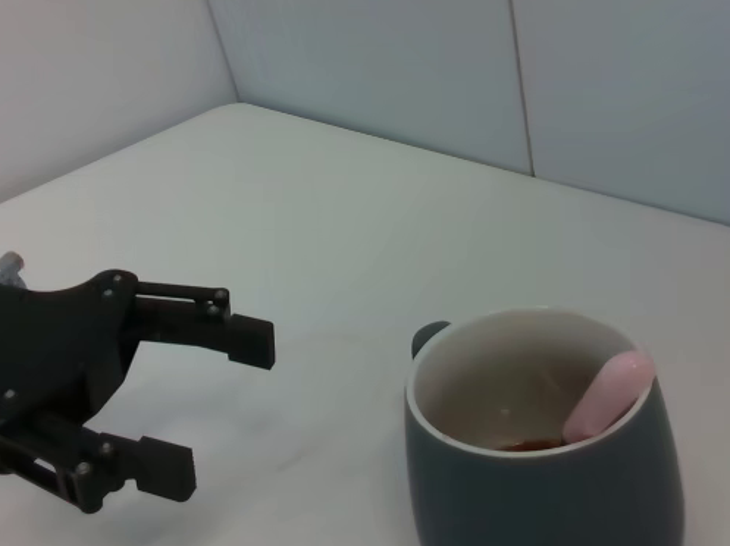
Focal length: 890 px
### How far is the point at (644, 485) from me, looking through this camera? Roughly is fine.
28 centimeters

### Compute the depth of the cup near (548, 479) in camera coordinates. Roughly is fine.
26 centimeters

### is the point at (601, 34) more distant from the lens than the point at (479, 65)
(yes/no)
No

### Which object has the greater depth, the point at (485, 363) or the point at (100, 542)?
The point at (100, 542)

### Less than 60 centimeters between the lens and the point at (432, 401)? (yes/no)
Yes

